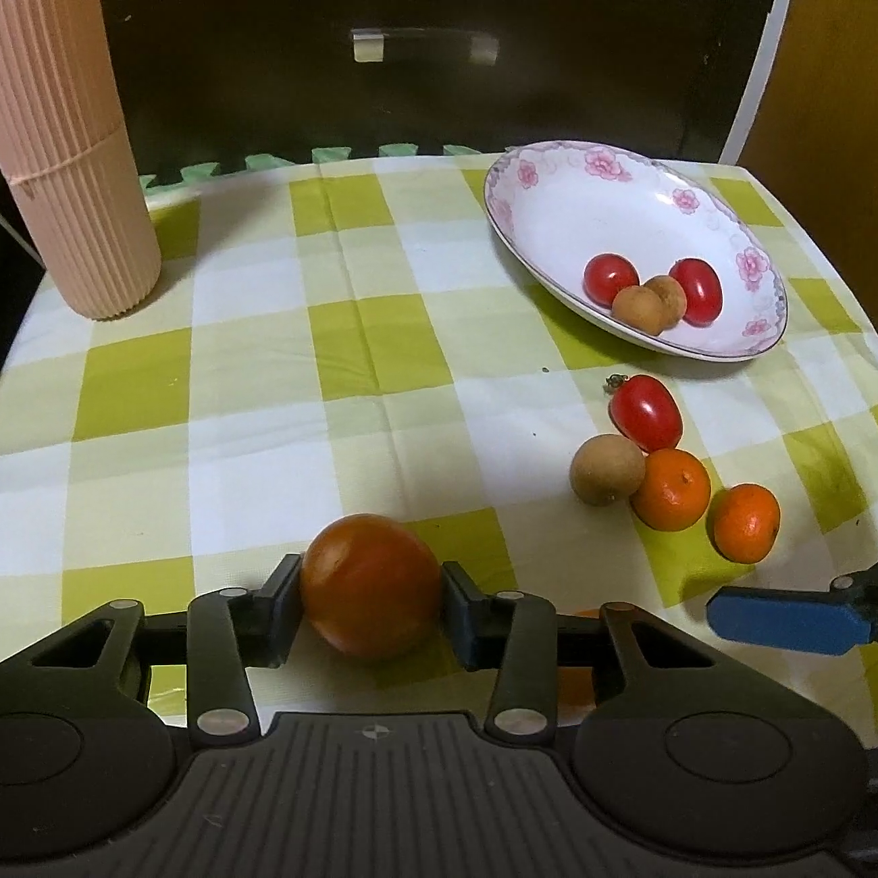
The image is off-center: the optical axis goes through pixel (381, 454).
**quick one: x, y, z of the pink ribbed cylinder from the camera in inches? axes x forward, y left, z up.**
(4.6, 5.0, 5.0)

